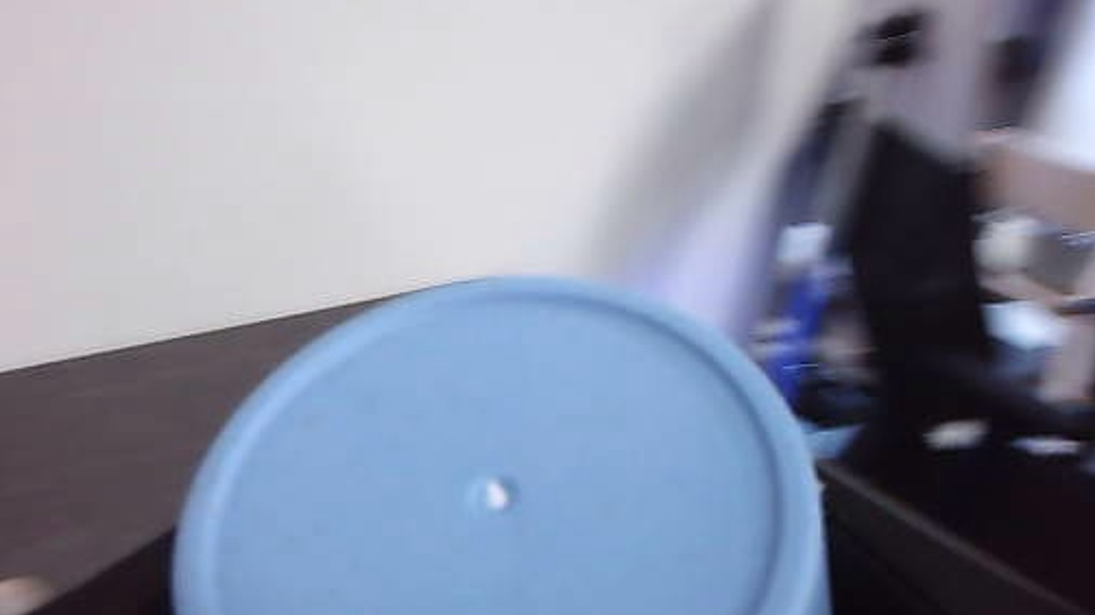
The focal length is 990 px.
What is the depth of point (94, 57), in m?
0.65
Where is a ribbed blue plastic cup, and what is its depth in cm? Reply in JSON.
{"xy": [500, 570], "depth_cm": 8.4}
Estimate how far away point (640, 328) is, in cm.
10.0
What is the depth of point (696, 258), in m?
1.27
